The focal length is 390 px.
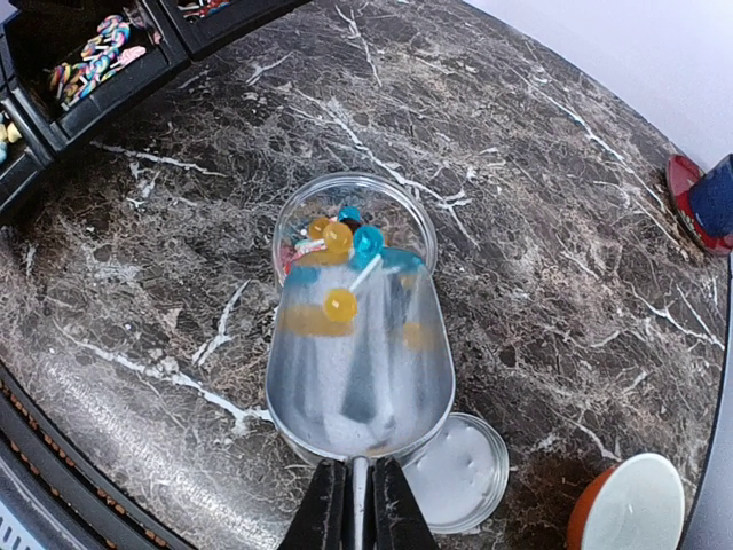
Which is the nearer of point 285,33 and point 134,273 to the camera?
point 134,273

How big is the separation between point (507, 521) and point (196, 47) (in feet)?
1.364

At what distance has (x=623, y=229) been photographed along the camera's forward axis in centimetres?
35.5

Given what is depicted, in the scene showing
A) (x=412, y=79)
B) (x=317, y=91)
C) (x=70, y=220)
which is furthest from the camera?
(x=412, y=79)

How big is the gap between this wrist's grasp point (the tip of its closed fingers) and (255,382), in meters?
0.176

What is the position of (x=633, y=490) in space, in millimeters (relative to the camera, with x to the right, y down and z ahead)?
(220, 170, 223)

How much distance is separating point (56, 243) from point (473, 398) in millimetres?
360

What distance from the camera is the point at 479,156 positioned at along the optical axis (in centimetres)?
35.6

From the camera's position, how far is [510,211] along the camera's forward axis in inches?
13.24

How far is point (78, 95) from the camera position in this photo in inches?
9.71

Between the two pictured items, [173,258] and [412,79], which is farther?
[412,79]

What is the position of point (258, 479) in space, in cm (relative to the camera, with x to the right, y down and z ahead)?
(-6.4, 13.5, 23.0)

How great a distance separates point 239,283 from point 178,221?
75mm

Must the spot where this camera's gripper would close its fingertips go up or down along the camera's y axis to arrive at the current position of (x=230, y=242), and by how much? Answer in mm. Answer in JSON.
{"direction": "up", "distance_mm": 77}

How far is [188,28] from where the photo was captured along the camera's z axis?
22.8cm

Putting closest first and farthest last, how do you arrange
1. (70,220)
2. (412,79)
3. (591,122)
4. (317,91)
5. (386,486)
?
(386,486) < (70,220) < (317,91) < (412,79) < (591,122)

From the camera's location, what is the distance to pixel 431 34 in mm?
425

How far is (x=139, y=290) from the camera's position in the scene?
264 millimetres

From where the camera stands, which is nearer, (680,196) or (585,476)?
(585,476)

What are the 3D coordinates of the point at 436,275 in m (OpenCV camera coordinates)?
(0.063, 0.000, 0.302)

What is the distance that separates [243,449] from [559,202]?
0.355 meters

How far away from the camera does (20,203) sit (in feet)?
0.699

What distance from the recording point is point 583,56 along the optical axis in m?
0.467

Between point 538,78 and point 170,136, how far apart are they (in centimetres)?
44.2

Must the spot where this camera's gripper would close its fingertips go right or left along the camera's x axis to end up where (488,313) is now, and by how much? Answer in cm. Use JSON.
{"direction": "right", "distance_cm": 10.4}

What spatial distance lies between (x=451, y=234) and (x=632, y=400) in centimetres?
23.2

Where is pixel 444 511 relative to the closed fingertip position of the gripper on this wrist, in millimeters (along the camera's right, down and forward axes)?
(61, 111, 139)
